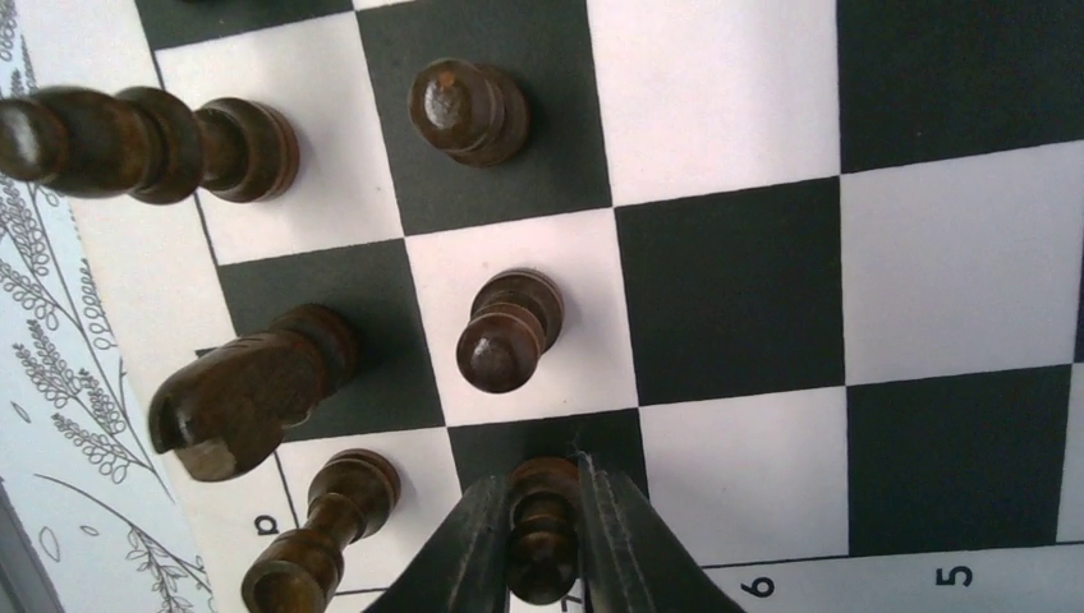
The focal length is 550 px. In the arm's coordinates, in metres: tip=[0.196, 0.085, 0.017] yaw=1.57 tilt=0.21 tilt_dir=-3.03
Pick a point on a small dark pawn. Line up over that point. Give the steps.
Small dark pawn: pixel (543, 543)
Spot straight below the gripper: (555, 506)
Gap right in the image ≈ -0.001 m
Gap up in the image ≈ 0.001 m
Image right, in the arm's axes = (cos(yaw), sin(yaw)) = (cos(1.57), sin(1.57)) = (0.001, 1.000)
Image up, in the arm's axes = (-sin(yaw), cos(yaw)) = (-1.000, 0.001)
Move = gap right × image right + gap up × image up = -0.001 × (0.001, 1.000) + 0.001 × (-1.000, 0.001) = (-0.001, -0.001) m
New position = tip + move = (0.196, 0.085) + (-0.001, -0.001) = (0.195, 0.084) m
Distance to move = √((-0.001)² + (-0.001)²) = 0.001 m
Already lined up (within 0.02 m)? 0.001 < 0.02, so yes
